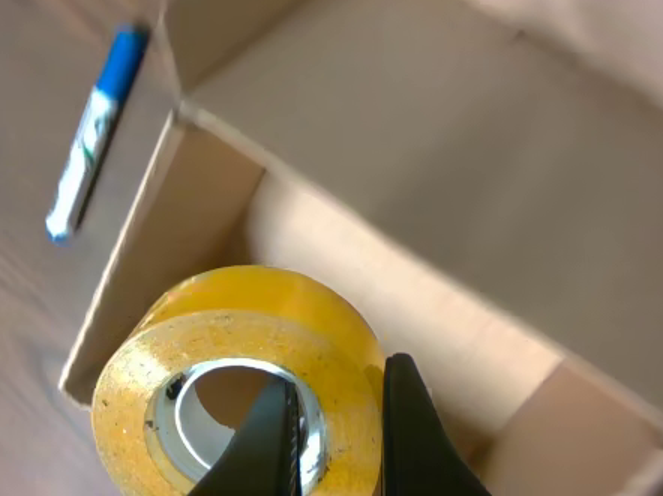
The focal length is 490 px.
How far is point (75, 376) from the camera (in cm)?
21.1
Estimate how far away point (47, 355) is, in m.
0.348
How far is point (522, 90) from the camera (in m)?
0.199
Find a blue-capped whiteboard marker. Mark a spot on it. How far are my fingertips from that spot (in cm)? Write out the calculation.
Where the fingertips would meet: at (330, 402), depth ≈ 9.5 cm
Blue-capped whiteboard marker: at (107, 98), depth ≈ 28.3 cm
Forward = object depth - fingertip depth = 28.3 - 9.5 = 18.8 cm
Right of the fingertips ≈ -13.1 cm
Down from the fingertips ≈ -10.9 cm
Total distance = sqrt(forward^2 + right^2 + down^2) = sqrt(18.8^2 + (-13.1)^2 + (-10.9)^2) = 25.4 cm
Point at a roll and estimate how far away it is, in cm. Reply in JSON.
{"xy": [251, 316], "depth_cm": 7.9}
